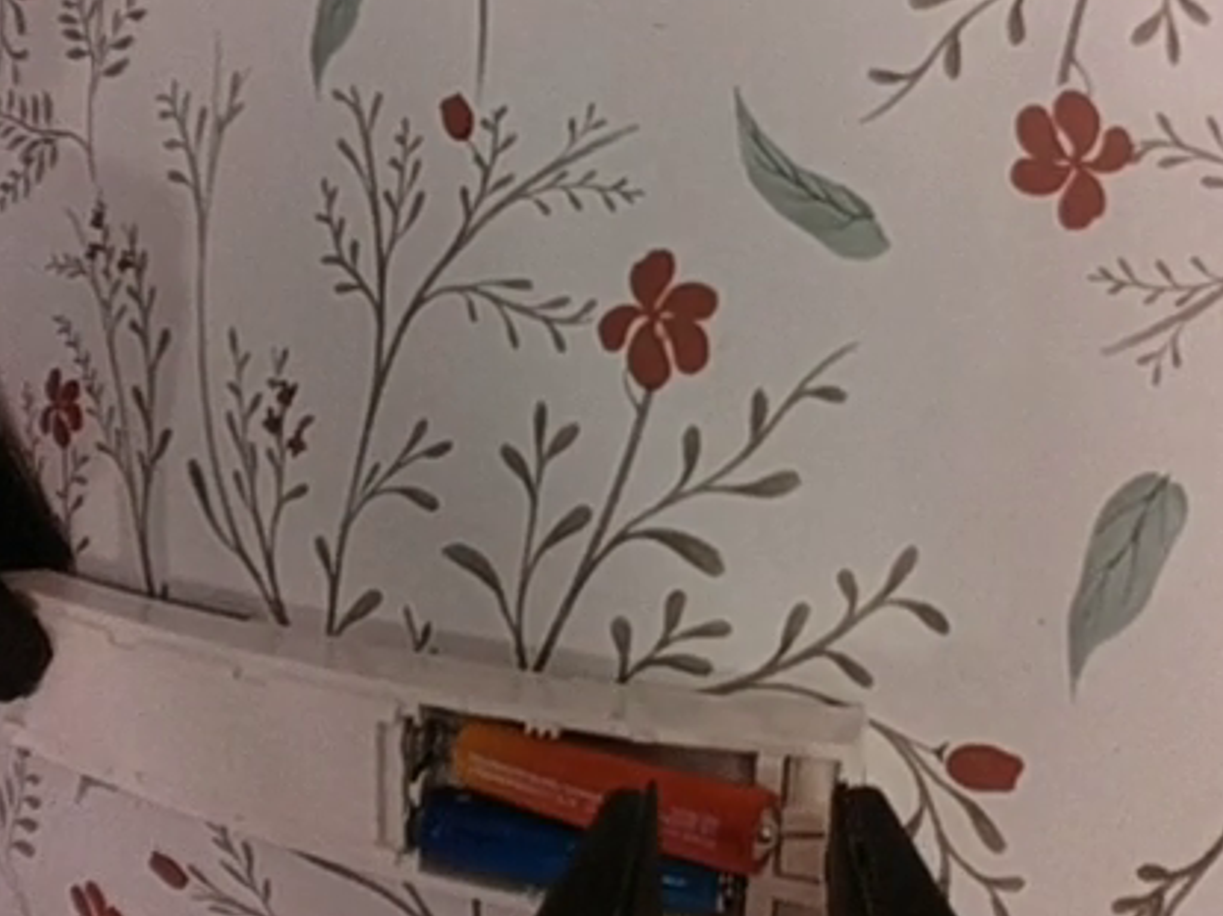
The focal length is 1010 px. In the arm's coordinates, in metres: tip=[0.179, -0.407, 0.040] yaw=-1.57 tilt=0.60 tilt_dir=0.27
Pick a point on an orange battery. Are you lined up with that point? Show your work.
Orange battery: at (714, 817)
Spot straight below the gripper: (776, 777)
Error right in the picture ≈ -0.006 m
Error up in the picture ≈ -0.004 m
Picture right, in the arm's axes = (cos(yaw), sin(yaw)) = (cos(-1.57), sin(-1.57)) = (0.001, -1.000)
Picture up, in the arm's axes = (-sin(yaw), cos(yaw)) = (1.000, 0.001)
Move = error right × picture right + error up × picture up = -0.006 × (0.001, -1.000) + (-0.004) × (1.000, 0.001) = (-0.004, 0.006) m
Goal = tip + move = (0.179, -0.407) + (-0.004, 0.006) = (0.175, -0.401) m
Distance to move = √((-0.004)² + 0.006²) = 0.007 m
Lined up (within 0.02 m)? 0.007 < 0.02, so yes
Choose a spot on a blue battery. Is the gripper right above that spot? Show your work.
Blue battery: at (467, 832)
Spot straight below the gripper: (776, 777)
Error right in the picture ≈ -0.040 m
Error up in the picture ≈ -0.011 m
Picture right, in the arm's axes = (cos(yaw), sin(yaw)) = (cos(-1.57), sin(-1.57)) = (0.001, -1.000)
Picture up, in the arm's axes = (-sin(yaw), cos(yaw)) = (1.000, 0.001)
Move = error right × picture right + error up × picture up = -0.040 × (0.001, -1.000) + (-0.011) × (1.000, 0.001) = (-0.011, 0.040) m
Goal = tip + move = (0.179, -0.407) + (-0.011, 0.040) = (0.168, -0.367) m
Distance to move = √((-0.011)² + 0.040²) = 0.041 m
Lined up (within 0.02 m)? 0.041 ≥ 0.02, so no
